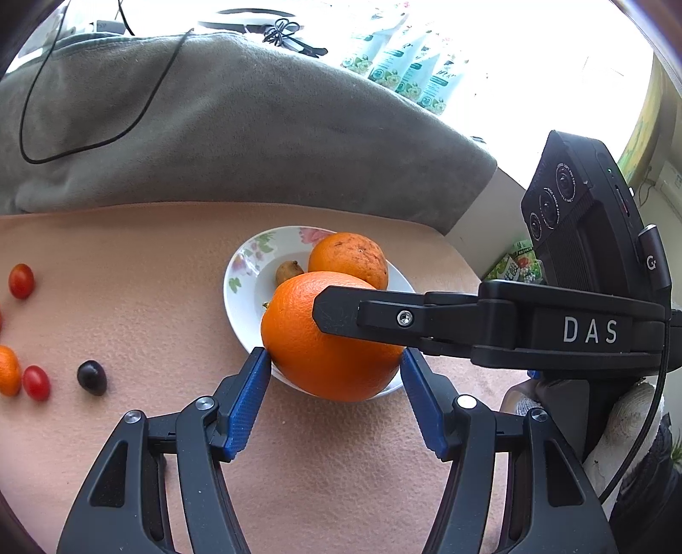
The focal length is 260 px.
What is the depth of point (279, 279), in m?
0.21
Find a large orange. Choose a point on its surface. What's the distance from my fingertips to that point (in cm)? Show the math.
Where the fingertips would meet: pixel (335, 351), depth ≈ 13.1 cm
Large orange: pixel (354, 255), depth ≈ 20.8 cm
Ahead = object depth - fingertip depth = 20.8 - 13.1 = 7.7 cm
Right of the fingertips ≈ 1.4 cm
Down from the fingertips ≈ -5.7 cm
Total distance = sqrt(ahead^2 + right^2 + down^2) = sqrt(7.7^2 + 1.4^2 + (-5.7)^2) = 9.7 cm
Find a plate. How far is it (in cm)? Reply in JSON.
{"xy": [249, 274], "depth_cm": 20.3}
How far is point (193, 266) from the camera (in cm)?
20.7
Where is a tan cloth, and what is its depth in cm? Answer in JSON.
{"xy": [128, 293], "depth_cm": 16.3}
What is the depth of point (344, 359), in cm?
10.5
